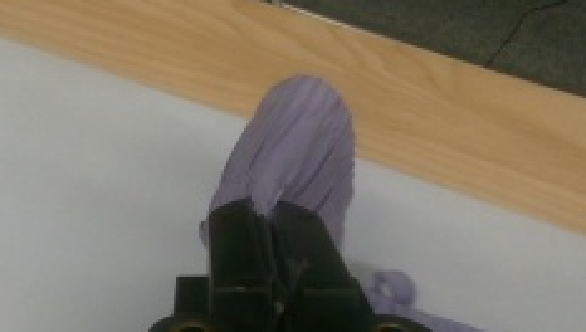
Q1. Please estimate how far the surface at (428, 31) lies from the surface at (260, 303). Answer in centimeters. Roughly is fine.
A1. Roughly 123 centimeters.

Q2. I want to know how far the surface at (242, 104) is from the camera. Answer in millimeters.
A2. 279 millimeters from the camera.

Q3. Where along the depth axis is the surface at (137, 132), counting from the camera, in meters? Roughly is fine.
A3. Somewhere near 0.24 meters.

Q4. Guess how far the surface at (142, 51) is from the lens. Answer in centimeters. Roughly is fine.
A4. The depth is 29 centimeters.

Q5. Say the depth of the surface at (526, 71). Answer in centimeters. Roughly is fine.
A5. Maybe 121 centimeters.

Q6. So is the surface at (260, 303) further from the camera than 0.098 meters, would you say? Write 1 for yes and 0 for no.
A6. 0

